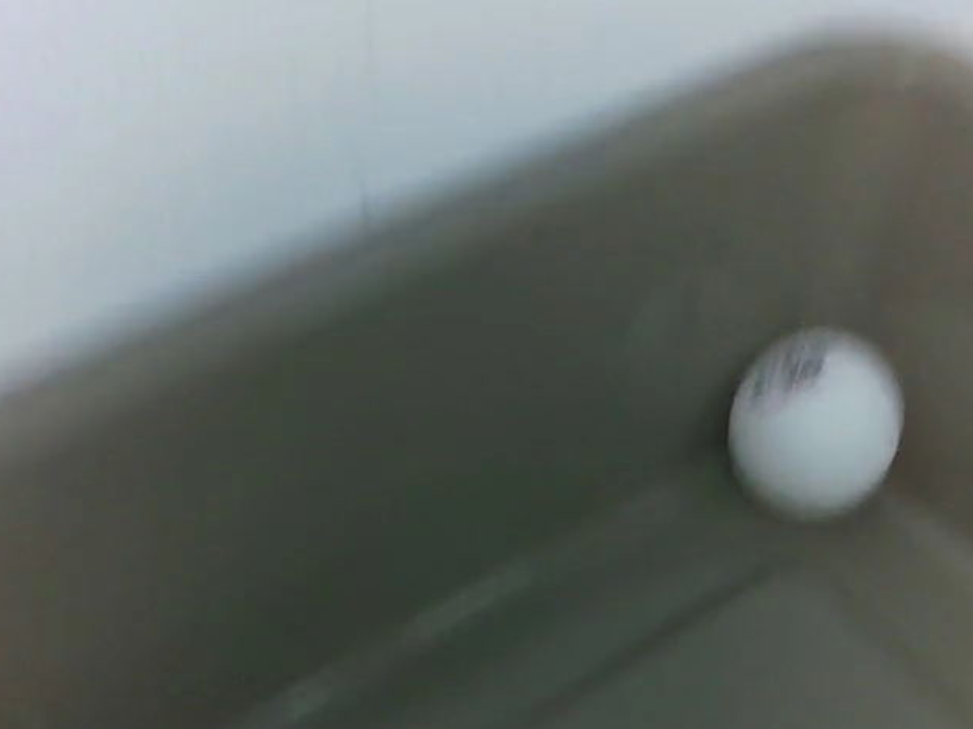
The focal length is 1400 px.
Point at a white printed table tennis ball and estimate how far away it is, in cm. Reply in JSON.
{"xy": [819, 408], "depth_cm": 33.9}
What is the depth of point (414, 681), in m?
0.33
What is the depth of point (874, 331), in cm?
35.3
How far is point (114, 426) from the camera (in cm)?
24.3
